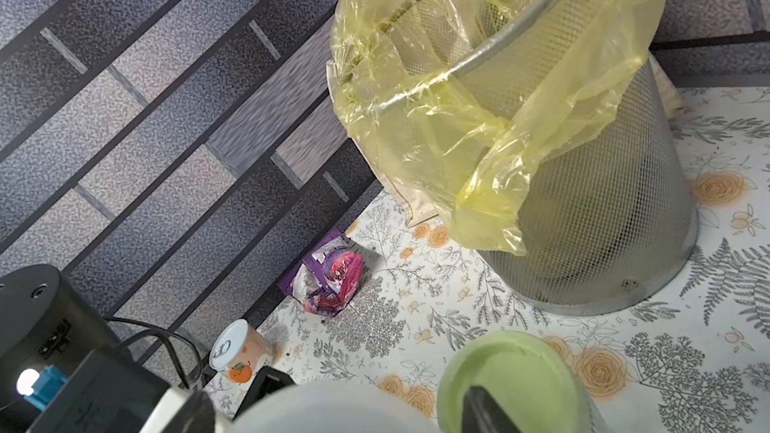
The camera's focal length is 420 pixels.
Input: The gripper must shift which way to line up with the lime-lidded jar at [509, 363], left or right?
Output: right
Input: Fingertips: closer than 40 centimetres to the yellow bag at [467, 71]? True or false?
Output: true
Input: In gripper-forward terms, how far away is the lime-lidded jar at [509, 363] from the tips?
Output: approximately 4.6 inches
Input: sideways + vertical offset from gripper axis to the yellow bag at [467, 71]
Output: 3.1 inches to the right / 1.0 inches up
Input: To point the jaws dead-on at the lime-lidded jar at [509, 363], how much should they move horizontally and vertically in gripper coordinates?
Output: 4.1 inches to the right / 4.8 inches down
